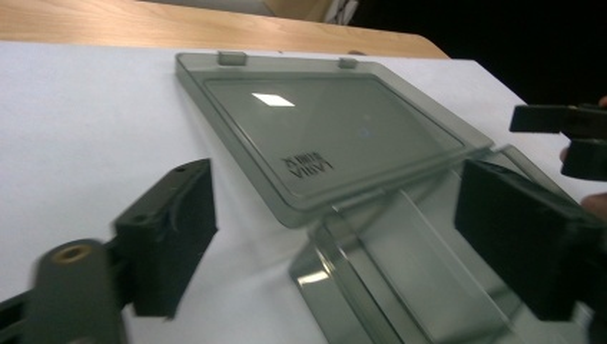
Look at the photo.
Does this frame include the lid?
yep
Work out how far the box located at <401, 264> is from the camera's viewpoint. Give it in mm.
145
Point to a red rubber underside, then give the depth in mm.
not in the image
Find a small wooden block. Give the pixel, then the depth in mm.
not found
What's the depth of the spot at pixel <70, 30> in this frame? Give it in mm.
214
